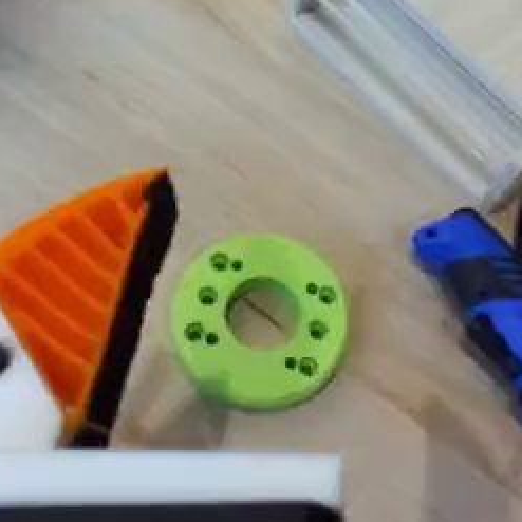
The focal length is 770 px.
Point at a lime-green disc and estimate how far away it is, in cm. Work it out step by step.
Position in the image: (256, 379)
Endpoints: (172, 322), (345, 322)
Span in pixels = 345 - 172 = 173 px
Real span ~ 8.5 cm
Distance = focal length * real span / span in pixels = 770 * 8.5 / 173 = 37.8 cm
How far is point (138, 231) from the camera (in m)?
0.172
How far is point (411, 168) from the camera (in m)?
0.466
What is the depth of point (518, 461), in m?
0.388
